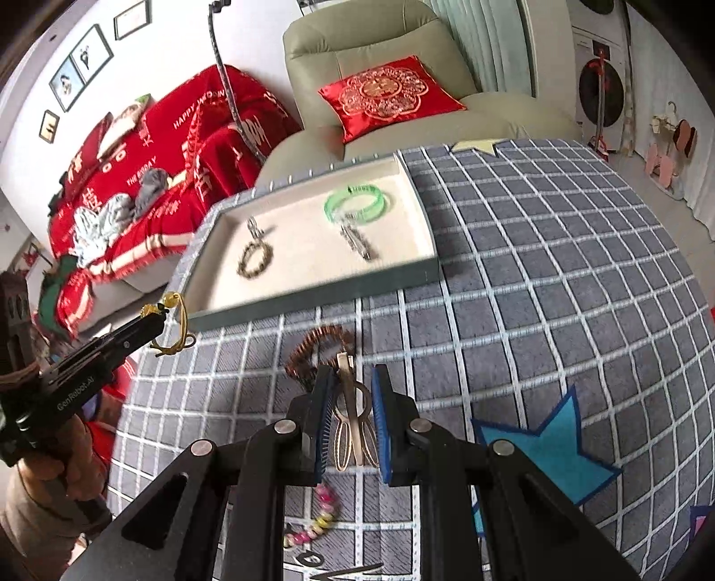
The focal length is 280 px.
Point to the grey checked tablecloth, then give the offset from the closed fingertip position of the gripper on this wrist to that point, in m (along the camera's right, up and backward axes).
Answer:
(536, 268), offset (0.173, 0.070, -0.083)

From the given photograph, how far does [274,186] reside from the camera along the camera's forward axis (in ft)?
1.497

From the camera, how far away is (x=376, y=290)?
24.3 centimetres

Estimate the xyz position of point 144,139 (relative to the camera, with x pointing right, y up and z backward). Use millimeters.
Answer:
(-1240, 997, -1074)

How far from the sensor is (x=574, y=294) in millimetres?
184

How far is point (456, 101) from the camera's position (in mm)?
671

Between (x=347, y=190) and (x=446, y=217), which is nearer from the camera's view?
(x=446, y=217)

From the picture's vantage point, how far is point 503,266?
225 millimetres

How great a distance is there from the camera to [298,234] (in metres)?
0.337

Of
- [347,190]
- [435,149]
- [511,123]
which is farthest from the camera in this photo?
[511,123]

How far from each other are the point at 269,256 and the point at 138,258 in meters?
1.128

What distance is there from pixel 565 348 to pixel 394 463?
187mm

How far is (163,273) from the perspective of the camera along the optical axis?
1135 mm

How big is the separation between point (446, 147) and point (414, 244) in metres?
0.241

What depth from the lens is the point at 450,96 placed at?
683 millimetres

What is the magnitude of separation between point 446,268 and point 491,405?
130 mm

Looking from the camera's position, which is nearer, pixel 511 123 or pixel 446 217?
pixel 446 217

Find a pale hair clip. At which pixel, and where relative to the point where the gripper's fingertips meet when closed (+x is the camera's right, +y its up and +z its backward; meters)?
(351, 402), offset (0.000, -0.010, 0.005)

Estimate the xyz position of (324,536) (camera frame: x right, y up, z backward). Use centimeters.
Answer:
(-1.8, -16.5, -14.4)
